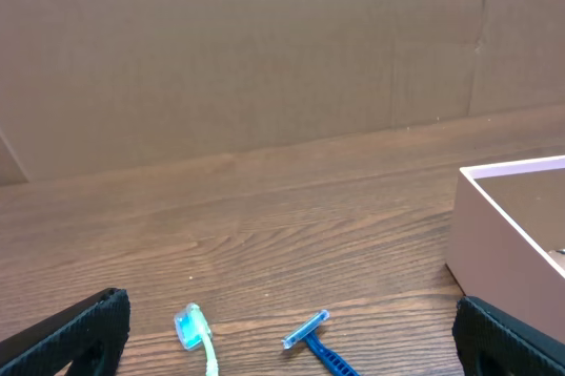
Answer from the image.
The distance separating the blue razor at (333, 360) from the fingertips is 18.4 centimeters.
